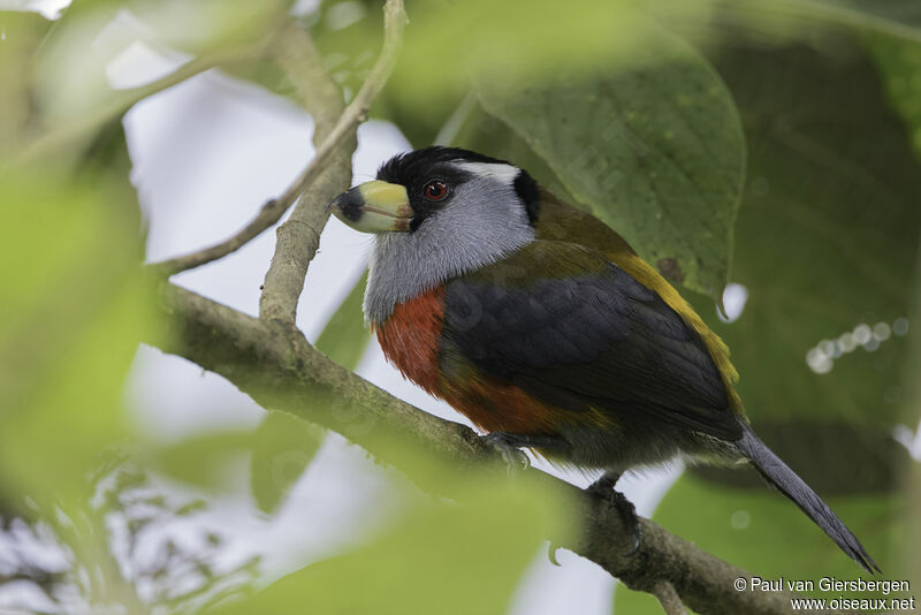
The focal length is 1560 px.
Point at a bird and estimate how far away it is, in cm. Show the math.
Pixel: (548, 326)
Edge pixels: (355, 188), (875, 566)
Span in the image = sqrt((875 - 355)**2 + (566 - 188)**2) = 643 px
True span ~ 18.5 cm
Depth = focal length * true span / span in the image = 1560 * 18.5 / 643 = 44.9 cm
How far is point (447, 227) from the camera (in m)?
0.488
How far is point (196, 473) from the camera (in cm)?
20.3
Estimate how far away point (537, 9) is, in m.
0.221
